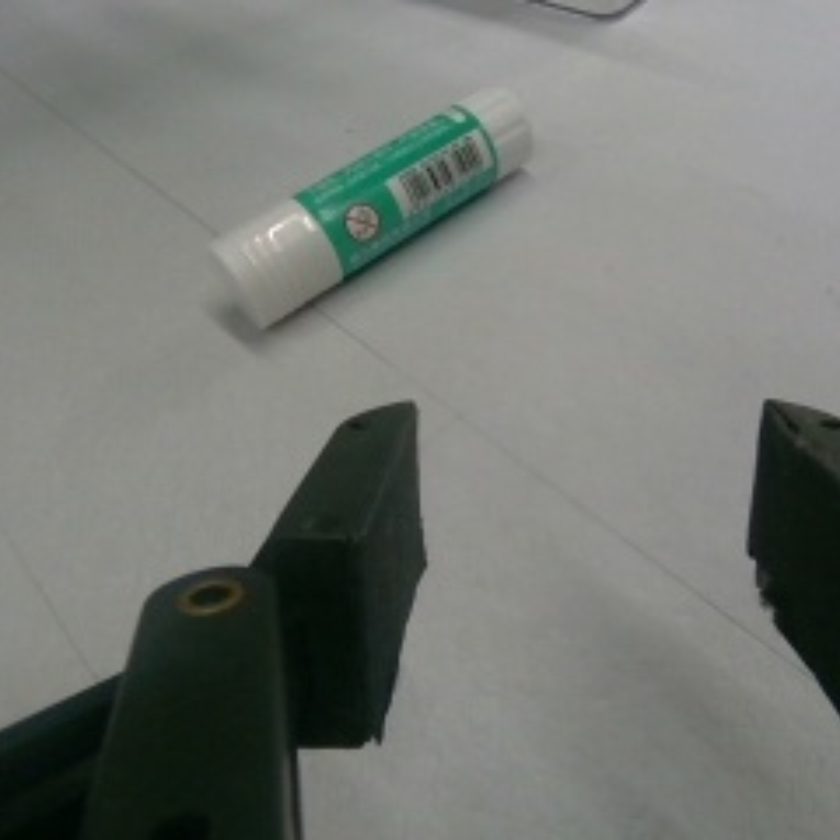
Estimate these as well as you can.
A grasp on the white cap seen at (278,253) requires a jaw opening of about 1 inch.
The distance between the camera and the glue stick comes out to 8 inches.
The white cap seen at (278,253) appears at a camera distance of 8 inches.
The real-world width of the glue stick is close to 1 inch.
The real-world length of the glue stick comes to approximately 4 inches.
